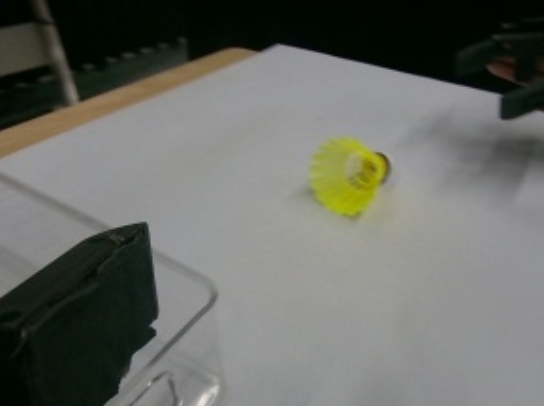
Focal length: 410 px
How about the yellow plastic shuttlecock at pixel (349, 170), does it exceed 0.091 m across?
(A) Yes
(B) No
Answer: (B) No
